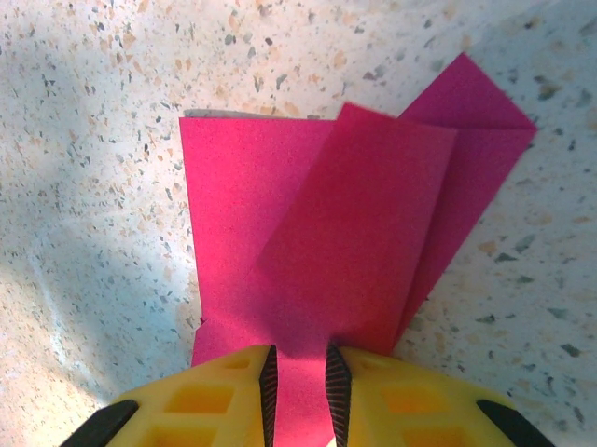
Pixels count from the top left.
How much more distant than the paper at pixel <354, 224> is pixel <146, 142>? I need it in m. Round it. Just the number.
0.03
Which one is deeper in the image, the speckled table at pixel <85, 112> or pixel <423, 192>?
speckled table at pixel <85, 112>
From where this photo was taken, how far away is pixel <207, 335>? I need it in m. Round it. Just the number.
0.11
Give me the direct distance from the paper at pixel <354, 224> to the speckled table at pixel <85, 112>. I need it in m. Round it. Just the number.
0.10
What is the distance between the camera and pixel <355, 277>? I need it in m. Round it. Just the number.
0.08
Is pixel <138, 152> nearer to the camera than pixel <447, 121>, or the other way round?
pixel <447, 121>
Compute the depth of pixel <395, 351> in camera coordinates. I need it in m. Round it. Just the number.
0.08
Please give distance of pixel <355, 277> from pixel <423, 192>. I need it in m. Round it. Just the number.
0.02
